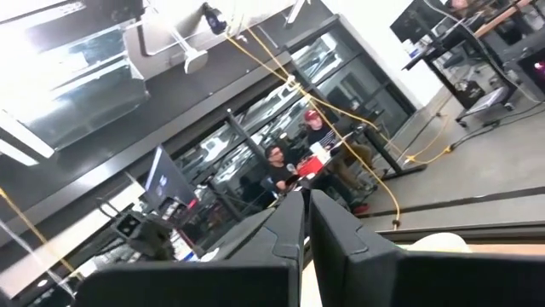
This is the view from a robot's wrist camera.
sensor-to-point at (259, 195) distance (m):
3.7
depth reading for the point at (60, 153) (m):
2.7
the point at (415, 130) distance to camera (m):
4.2
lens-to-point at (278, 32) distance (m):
4.1
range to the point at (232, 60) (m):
3.7
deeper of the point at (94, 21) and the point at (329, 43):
point at (329, 43)
